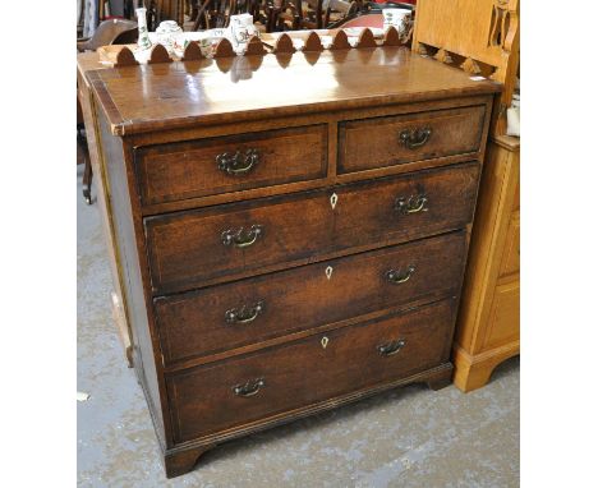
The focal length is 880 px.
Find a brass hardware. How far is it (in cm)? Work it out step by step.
Location: (238, 162)
Edges: (219, 165), (258, 159)
Apparent size = √((258 - 219)² + (165 - 159)²) = 39 px
Real size ≈ 9.7 cm
Depth = focal length · real size / apparent size = 880 · 9.7 / 39 = 218.9 cm
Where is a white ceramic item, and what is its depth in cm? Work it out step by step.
Location: (142, 30)
Edges: (141, 8), (143, 50)
Apparent size = √((143 - 141)² + (50 - 8)²) = 42 px
Real size ≈ 11.8 cm
Depth = focal length · real size / apparent size = 880 · 11.8 / 42 = 247.2 cm
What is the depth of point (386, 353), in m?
2.68
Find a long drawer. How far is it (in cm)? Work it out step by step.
Location: (306, 226)
Edges: (150, 257), (474, 190)
Apparent size = √((474 - 150)² + (257 - 190)²) = 331 px
Real size ≈ 86.1 cm
Depth = focal length · real size / apparent size = 880 · 86.1 / 331 = 228.9 cm
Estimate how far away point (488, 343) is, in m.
2.80
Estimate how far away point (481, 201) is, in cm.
260.0
